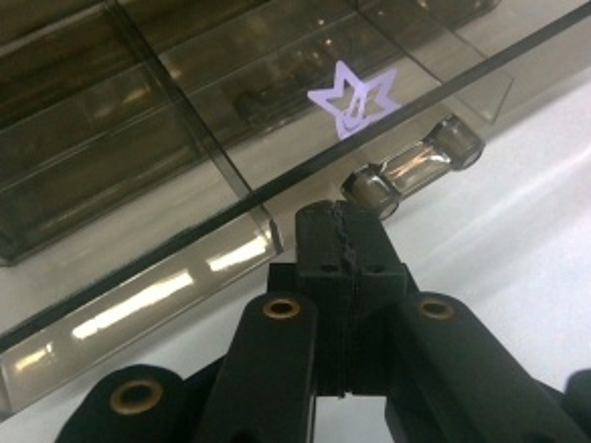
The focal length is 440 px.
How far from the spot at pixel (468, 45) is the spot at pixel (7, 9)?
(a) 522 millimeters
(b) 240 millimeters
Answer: b
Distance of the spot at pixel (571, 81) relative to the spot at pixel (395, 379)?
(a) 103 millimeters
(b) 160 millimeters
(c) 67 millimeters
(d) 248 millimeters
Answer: b
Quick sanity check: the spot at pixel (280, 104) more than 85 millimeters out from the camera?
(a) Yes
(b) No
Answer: a
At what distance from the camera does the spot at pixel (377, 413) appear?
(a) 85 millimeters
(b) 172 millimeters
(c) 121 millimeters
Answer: c
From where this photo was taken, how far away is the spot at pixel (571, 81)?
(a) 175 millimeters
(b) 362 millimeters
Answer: a
